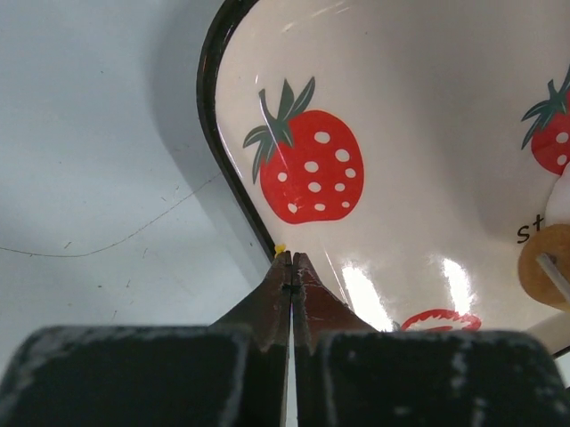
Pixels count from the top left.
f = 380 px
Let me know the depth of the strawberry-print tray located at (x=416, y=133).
15.6 centimetres

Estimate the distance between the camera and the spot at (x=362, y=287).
19.0 centimetres

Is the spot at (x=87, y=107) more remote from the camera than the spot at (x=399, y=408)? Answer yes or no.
yes

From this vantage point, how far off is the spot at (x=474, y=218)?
18.3 centimetres

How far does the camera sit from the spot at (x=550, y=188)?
18.3 centimetres

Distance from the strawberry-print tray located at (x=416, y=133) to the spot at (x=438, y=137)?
1.1 centimetres

